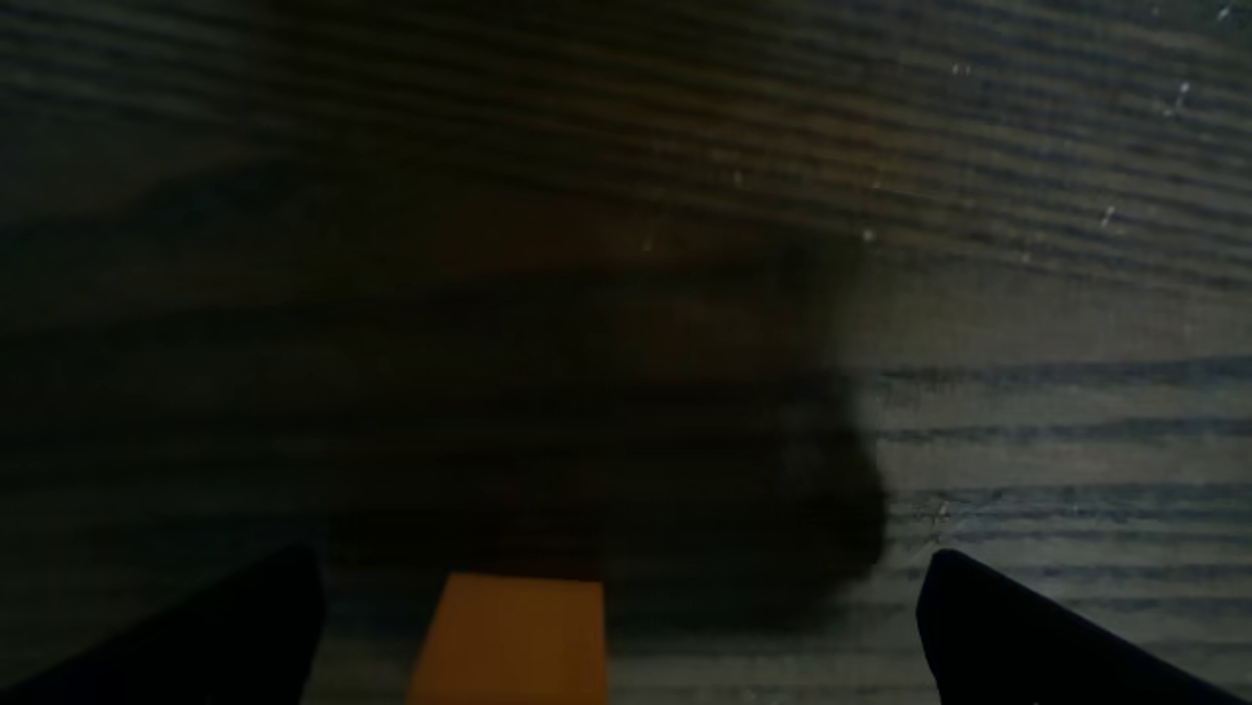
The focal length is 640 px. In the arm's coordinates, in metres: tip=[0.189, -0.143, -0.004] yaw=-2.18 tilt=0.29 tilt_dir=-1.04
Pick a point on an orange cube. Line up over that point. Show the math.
Orange cube: pixel (507, 637)
Spot straight below the gripper: (610, 558)
Offset right in the image ≈ -0.016 m
Offset up in the image ≈ -0.005 m
Image right, in the arm's axes = (cos(yaw), sin(yaw)) = (cos(-2.18), sin(-2.18)) = (-0.572, -0.820)
Image up, in the arm's axes = (-sin(yaw), cos(yaw)) = (0.820, -0.572)
Move = offset right * image right + offset up * image up = -0.016 * (-0.572, -0.820) + (-0.005) * (0.820, -0.572) = (0.005, 0.016) m
New position = tip + move = (0.189, -0.143) + (0.005, 0.016) = (0.194, -0.127) m
Distance to move = sqrt(0.005^2 + 0.016^2) = 0.017 m
Already lined up (within 0.02 m)? 0.017 < 0.02, so yes
